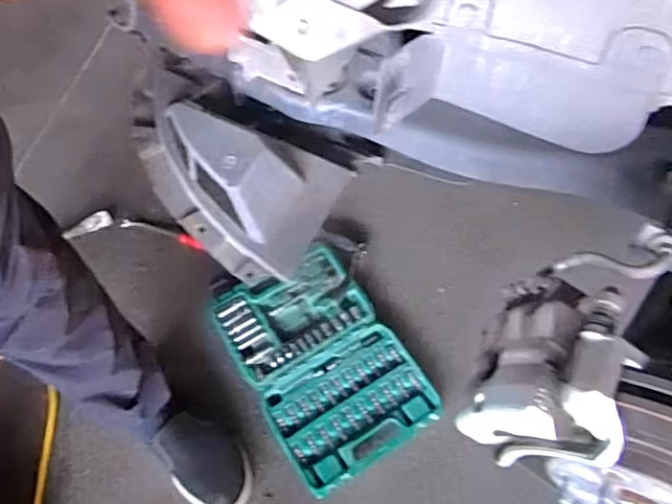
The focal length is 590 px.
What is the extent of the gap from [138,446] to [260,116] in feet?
1.850

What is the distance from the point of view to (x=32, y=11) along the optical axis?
1.403 meters

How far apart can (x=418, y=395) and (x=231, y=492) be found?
0.333 m

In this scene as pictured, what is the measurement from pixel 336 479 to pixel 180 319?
404 mm

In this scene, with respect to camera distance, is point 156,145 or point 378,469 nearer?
point 156,145

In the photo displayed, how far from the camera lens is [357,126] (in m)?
0.795

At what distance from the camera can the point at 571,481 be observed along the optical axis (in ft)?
1.915

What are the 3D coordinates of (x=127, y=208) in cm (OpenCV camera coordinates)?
(-42.6, -9.0, 121.5)

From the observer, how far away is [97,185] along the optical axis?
125.5 centimetres

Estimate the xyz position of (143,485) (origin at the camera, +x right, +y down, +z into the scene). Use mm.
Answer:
(-309, 374, 954)

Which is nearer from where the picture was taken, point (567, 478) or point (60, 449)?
point (567, 478)

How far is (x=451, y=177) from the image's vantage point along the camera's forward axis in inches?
33.42

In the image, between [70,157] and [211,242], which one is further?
[70,157]

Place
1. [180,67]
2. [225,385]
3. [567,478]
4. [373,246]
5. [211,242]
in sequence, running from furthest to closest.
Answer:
[373,246] > [225,385] > [180,67] > [211,242] > [567,478]

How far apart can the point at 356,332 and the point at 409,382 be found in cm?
12.8

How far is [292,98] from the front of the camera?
0.778 m

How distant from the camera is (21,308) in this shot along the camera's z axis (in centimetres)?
62.6

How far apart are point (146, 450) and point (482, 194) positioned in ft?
2.605

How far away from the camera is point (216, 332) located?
105.9cm

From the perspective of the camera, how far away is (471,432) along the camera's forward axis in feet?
1.882

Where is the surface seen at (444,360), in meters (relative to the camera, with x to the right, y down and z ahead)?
(0.192, 0.192, 1.041)

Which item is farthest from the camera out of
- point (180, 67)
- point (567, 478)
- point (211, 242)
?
point (180, 67)

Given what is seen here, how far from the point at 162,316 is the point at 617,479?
0.820 meters
